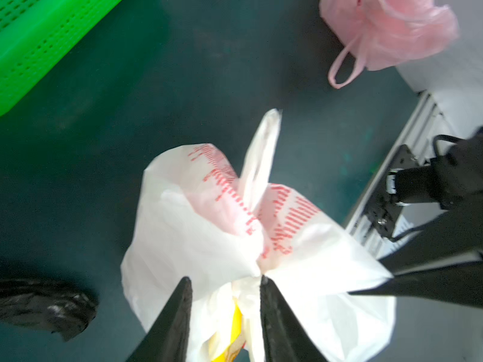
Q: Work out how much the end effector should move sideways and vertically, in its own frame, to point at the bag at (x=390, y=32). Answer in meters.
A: right by 0.235 meters / up by 0.130 meters
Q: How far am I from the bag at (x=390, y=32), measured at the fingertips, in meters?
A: 0.392 meters
